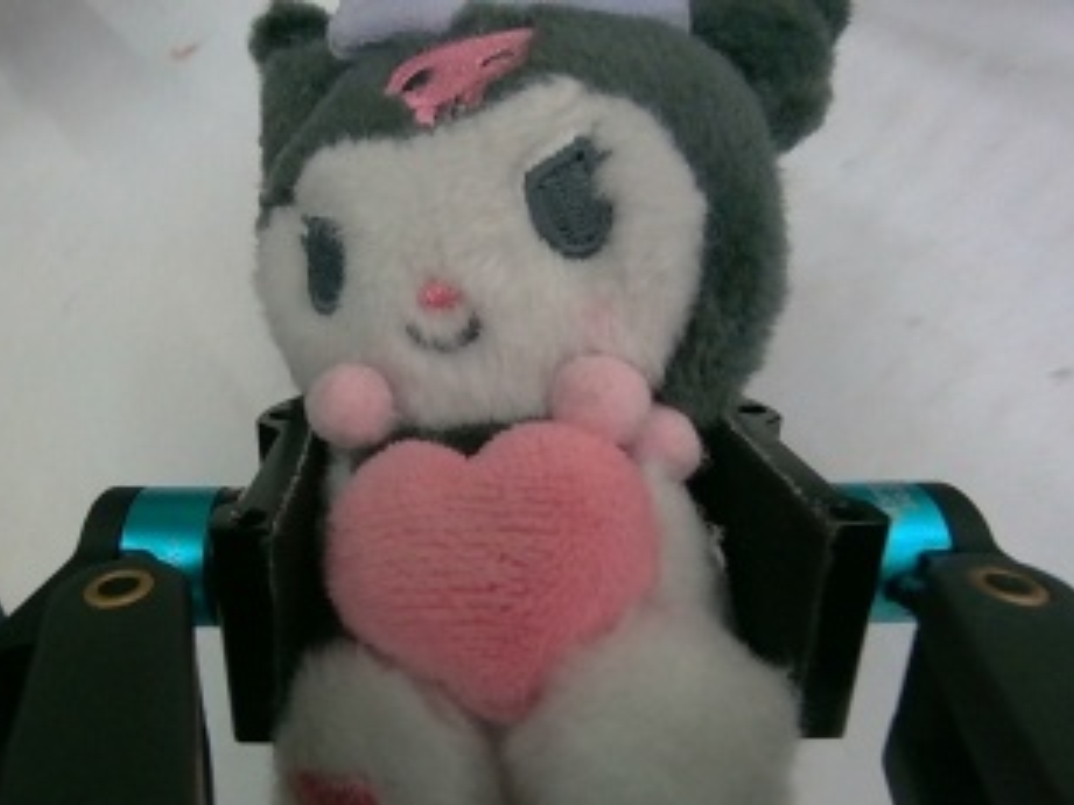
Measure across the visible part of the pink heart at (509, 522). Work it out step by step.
Physical size ≈ 2.9 cm
Edge pixels: (382, 653), (594, 435)
Apparent size = √((594 − 382)² + (653 − 435)²) = 304 px
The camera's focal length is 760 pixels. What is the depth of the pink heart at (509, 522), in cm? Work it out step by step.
Distance from the camera = focal length × physical size / apparent size = 760 × 2.9 / 304 = 7.2 cm
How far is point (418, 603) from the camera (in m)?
0.069
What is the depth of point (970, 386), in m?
0.150
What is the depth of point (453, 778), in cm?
6.6
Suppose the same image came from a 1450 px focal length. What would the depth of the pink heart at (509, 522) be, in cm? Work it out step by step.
Distance from the camera = focal length × physical size / apparent size = 1450 × 2.9 / 304 = 13.8 cm
